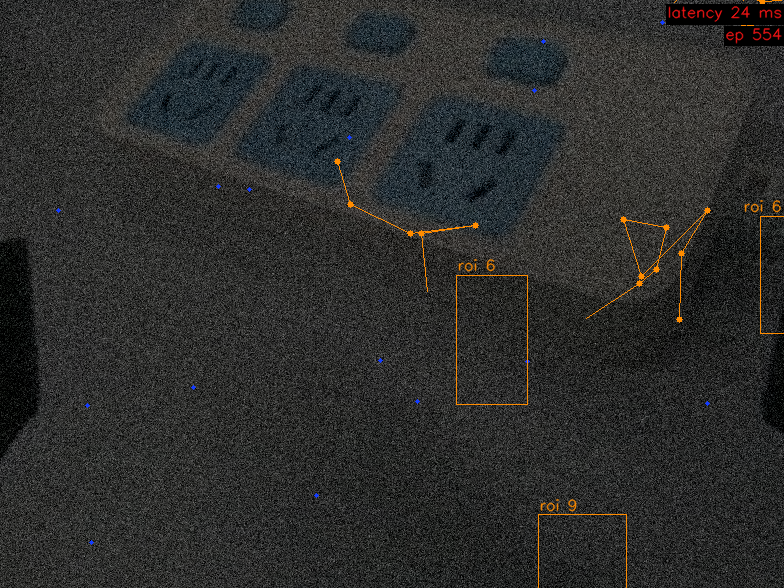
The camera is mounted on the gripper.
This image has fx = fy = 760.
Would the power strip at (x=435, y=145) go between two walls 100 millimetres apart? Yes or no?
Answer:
Yes
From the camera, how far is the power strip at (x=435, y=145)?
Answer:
177 millimetres
